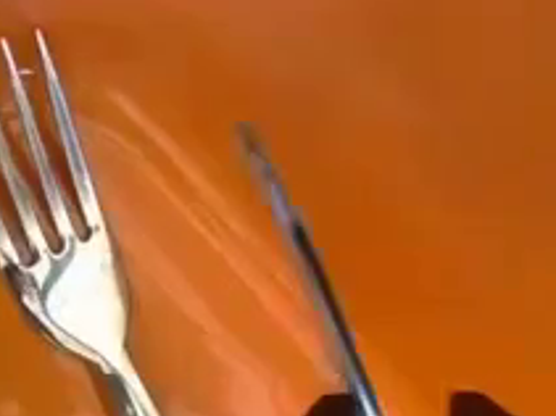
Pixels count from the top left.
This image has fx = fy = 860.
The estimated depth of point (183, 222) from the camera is 19 centimeters.
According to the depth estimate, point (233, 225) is 20 centimeters from the camera.
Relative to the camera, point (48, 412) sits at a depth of 18 centimeters.
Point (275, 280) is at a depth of 20 centimeters.
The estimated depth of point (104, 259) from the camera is 18 centimeters.
